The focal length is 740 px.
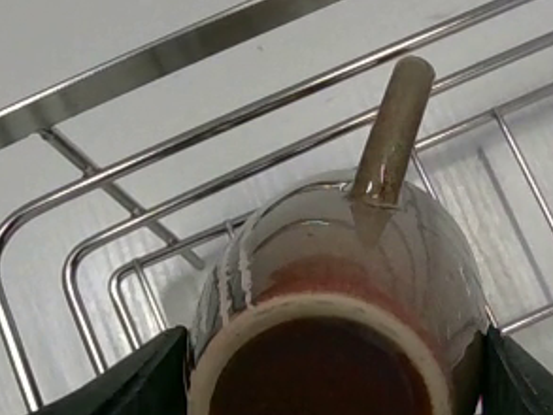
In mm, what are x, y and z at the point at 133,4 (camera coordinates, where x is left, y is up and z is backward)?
(50, 72, -275)

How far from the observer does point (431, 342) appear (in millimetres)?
109

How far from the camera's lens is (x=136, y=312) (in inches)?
9.99

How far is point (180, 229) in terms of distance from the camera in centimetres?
25.7

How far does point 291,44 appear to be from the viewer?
265mm

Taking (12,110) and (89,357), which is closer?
(12,110)

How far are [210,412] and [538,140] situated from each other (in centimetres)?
17.5

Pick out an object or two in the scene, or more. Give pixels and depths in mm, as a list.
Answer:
- small dark cup [333, 374]: 112 mm

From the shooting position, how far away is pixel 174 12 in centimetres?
27.3

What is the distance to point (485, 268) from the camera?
0.790 ft

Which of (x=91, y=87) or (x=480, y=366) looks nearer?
(x=480, y=366)

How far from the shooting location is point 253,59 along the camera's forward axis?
26.5 cm

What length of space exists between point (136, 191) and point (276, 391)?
0.159 meters

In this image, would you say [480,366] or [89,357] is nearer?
[480,366]

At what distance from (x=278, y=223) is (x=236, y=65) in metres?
0.144

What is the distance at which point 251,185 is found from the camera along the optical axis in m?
0.256

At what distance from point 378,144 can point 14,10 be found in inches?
7.35

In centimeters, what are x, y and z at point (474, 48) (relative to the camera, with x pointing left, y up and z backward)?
(-6.9, 5.5, -25.6)
